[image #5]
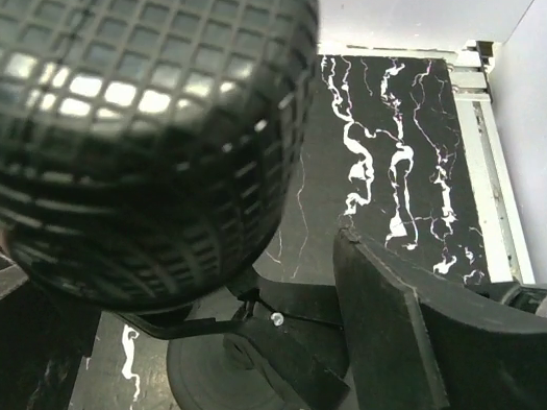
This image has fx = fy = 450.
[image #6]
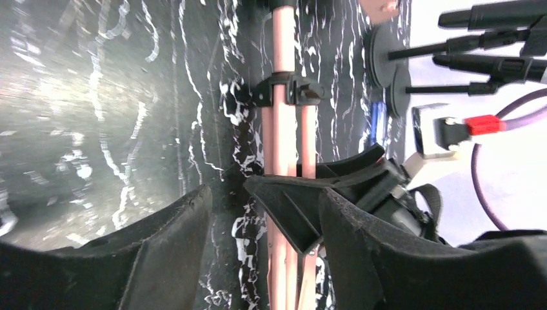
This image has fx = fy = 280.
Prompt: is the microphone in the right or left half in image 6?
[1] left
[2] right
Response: 2

